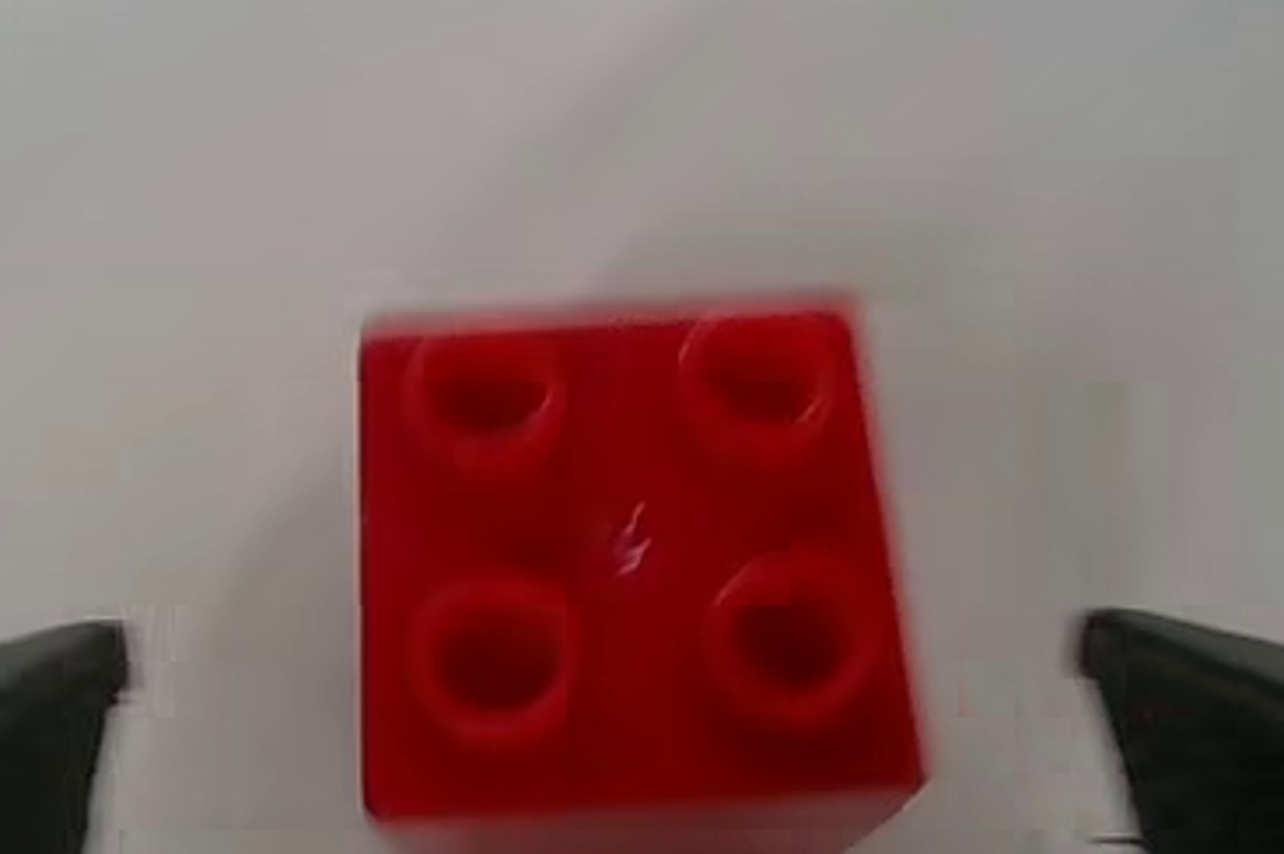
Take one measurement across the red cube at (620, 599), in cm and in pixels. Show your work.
True span ≈ 3.5 cm
Endpoints: (362, 612), (893, 587)
Span in the image = sqrt((893 - 362)^2 + (612 - 587)^2) = 532 px
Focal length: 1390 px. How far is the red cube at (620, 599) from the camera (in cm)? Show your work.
Depth = focal length * true span / span in the image = 1390 * 3.5 / 532 = 9.1 cm
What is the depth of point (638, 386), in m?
0.096
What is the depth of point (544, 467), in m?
0.094
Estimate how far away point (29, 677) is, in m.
0.087
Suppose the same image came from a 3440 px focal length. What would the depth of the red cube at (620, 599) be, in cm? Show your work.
Depth = focal length * true span / span in the image = 3440 * 3.5 / 532 = 22.6 cm
